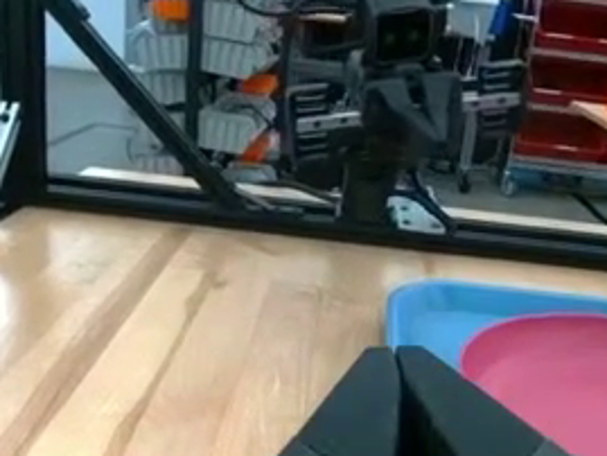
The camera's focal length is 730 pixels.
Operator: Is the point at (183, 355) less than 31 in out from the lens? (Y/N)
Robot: Y
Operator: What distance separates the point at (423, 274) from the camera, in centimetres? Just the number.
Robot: 68.4
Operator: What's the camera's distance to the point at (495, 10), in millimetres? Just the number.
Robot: 3905
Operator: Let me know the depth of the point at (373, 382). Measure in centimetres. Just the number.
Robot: 9.0
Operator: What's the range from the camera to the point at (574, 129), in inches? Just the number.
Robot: 157.9
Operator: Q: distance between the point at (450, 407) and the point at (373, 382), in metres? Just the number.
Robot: 0.011
